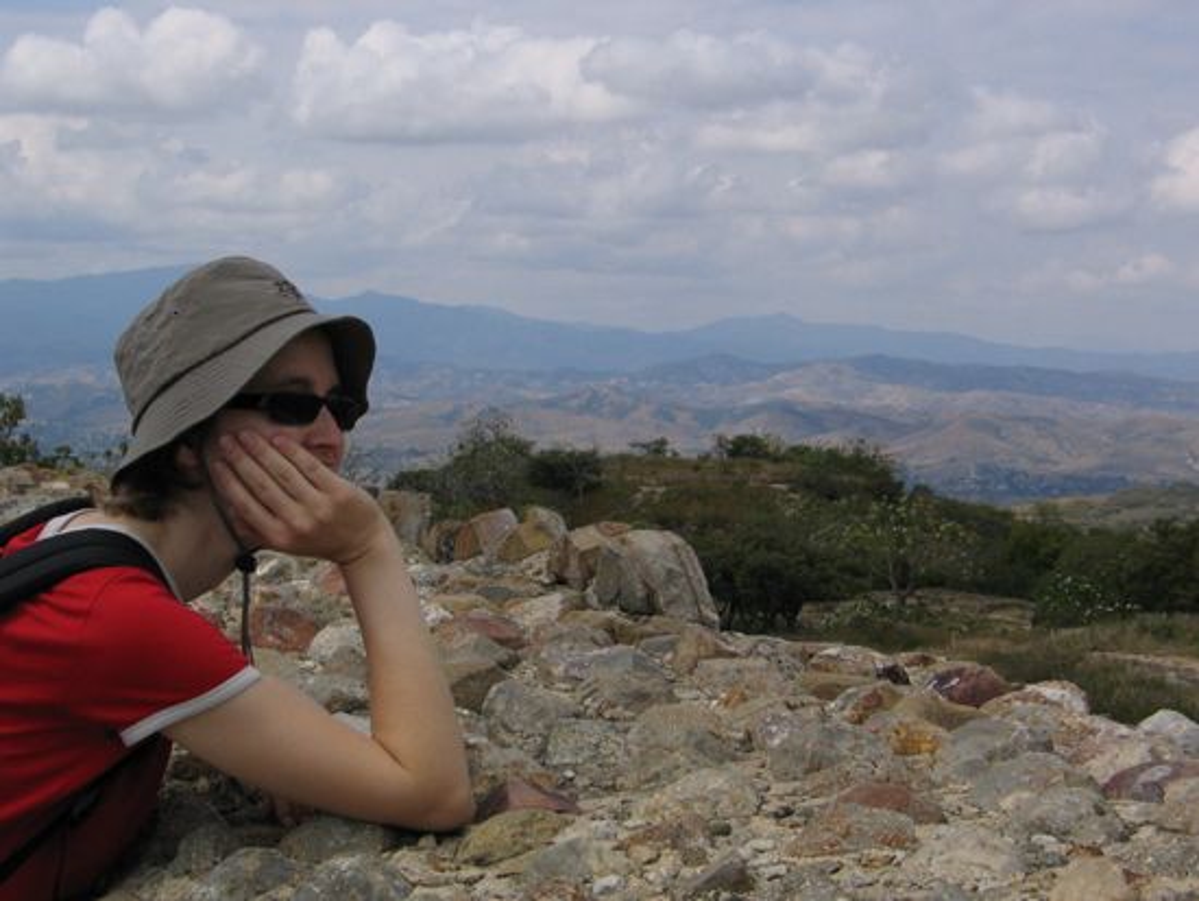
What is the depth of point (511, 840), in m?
3.085
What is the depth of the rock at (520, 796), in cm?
331.6
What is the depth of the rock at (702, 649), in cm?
563.7
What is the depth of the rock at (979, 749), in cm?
396.4
